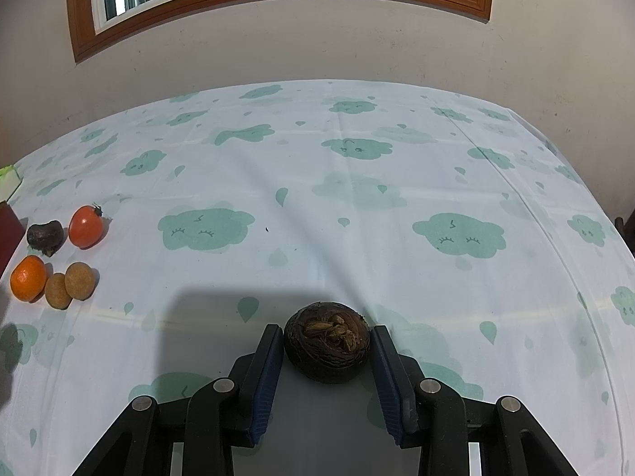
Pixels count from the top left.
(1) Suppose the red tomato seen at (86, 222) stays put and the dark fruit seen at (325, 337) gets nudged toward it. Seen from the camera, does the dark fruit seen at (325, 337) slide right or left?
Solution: Left.
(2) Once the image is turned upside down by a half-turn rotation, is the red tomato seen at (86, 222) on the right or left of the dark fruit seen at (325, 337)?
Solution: Right.
